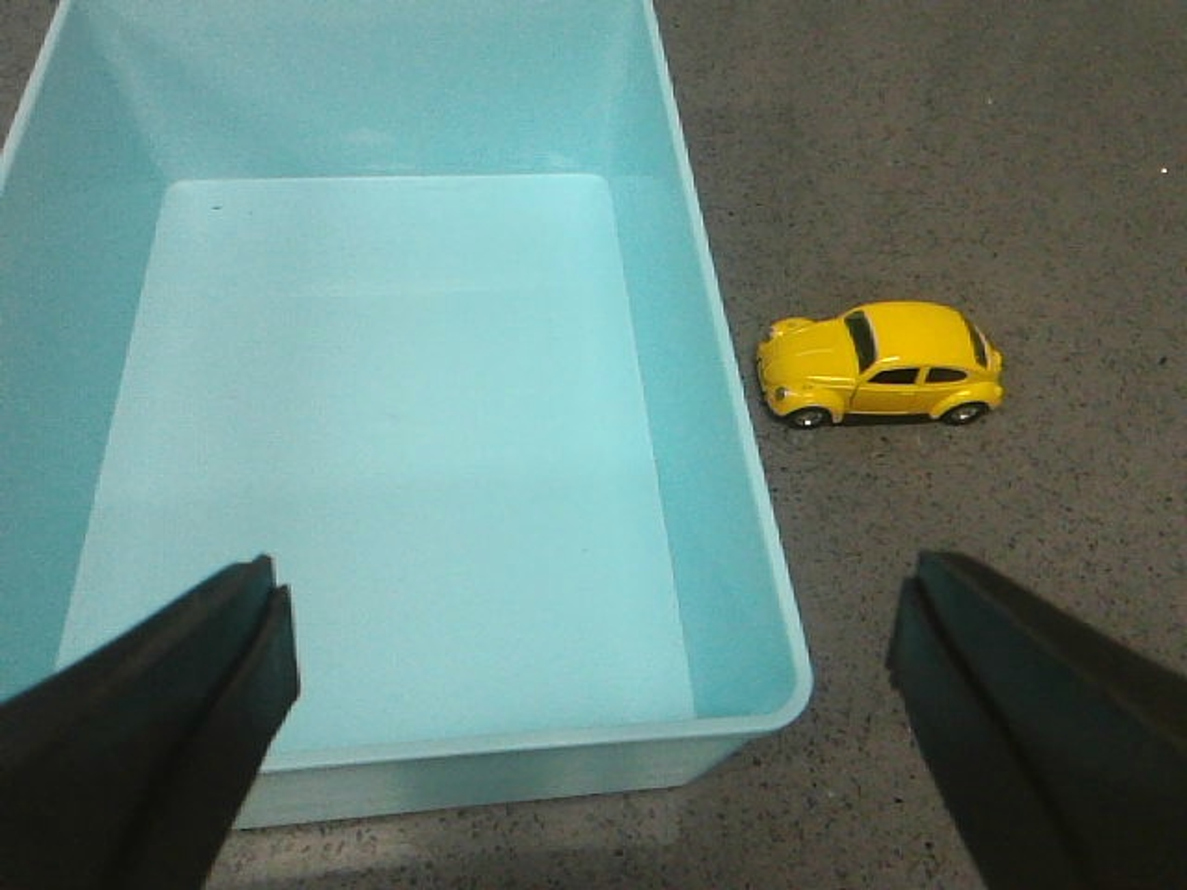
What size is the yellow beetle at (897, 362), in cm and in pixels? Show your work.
Real span ≈ 10.0 cm
Edge pixels: (759, 366), (1000, 360)
Apparent span = √((1000 − 759)² + (366 − 360)²) = 241 px
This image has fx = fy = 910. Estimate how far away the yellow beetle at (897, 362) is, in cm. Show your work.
Distance = focal length × real span ÷ apparent span = 910 × 10.0 ÷ 241 = 37.8 cm
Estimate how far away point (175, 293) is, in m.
0.406
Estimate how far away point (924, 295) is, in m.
0.440
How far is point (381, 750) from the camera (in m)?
0.211
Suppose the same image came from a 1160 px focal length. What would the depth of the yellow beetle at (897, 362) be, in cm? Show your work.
Distance = focal length × real span ÷ apparent span = 1160 × 10.0 ÷ 241 = 48.1 cm
